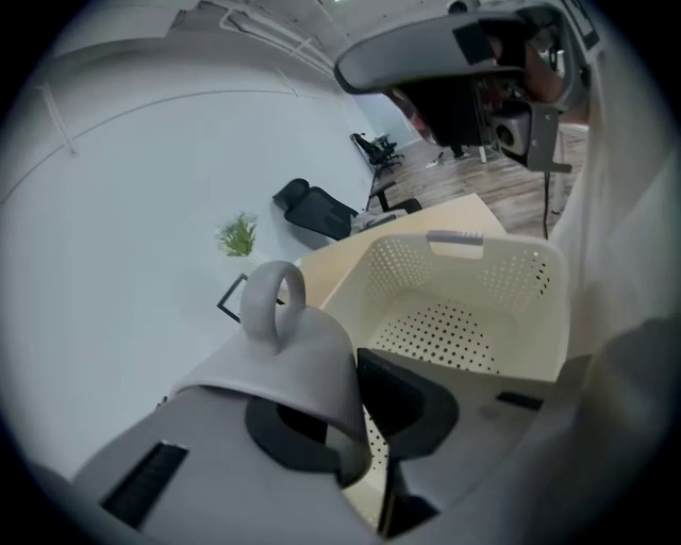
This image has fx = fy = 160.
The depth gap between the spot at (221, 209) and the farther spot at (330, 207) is 52.9 cm.
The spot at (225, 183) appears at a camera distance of 73.7 cm.
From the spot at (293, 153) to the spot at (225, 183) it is 78.8 cm.
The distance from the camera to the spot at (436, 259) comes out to 22.0 cm.
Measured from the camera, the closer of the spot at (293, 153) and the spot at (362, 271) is the spot at (362, 271).
